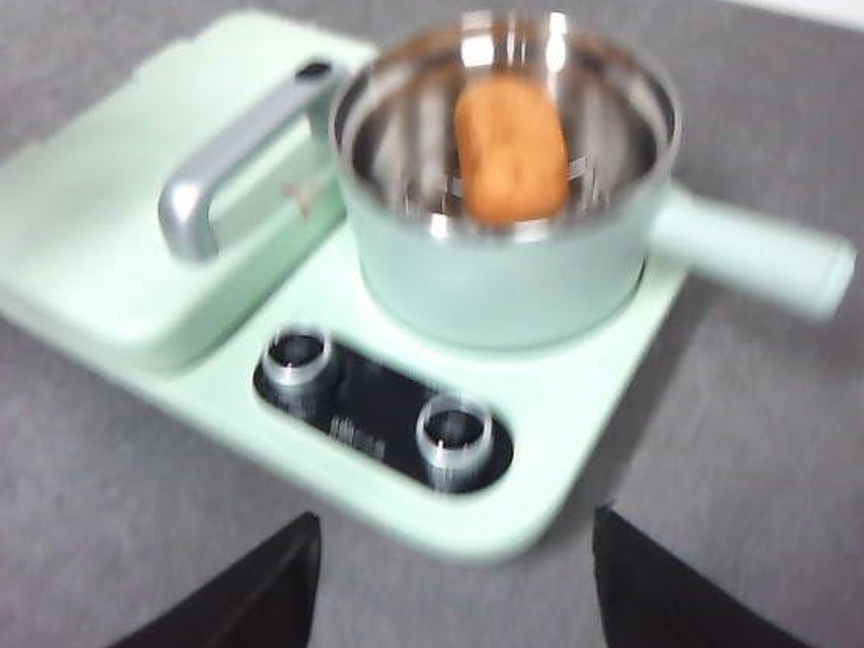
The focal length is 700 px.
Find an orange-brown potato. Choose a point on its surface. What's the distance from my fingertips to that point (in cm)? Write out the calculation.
Where the fingertips would meet: pixel (458, 533), depth ≈ 12.3 cm
Orange-brown potato: pixel (508, 126), depth ≈ 31.4 cm
Ahead = object depth - fingertip depth = 31.4 - 12.3 = 19.1 cm
Right of the fingertips ≈ 2.4 cm
Down from the fingertips ≈ -13.6 cm
Straight-line distance = √(ahead² + right² + down²) = √(19.1² + 2.4² + (-13.6)²) = 23.6 cm
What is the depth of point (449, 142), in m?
0.369
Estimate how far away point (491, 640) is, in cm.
32.0
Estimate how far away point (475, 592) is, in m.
0.332
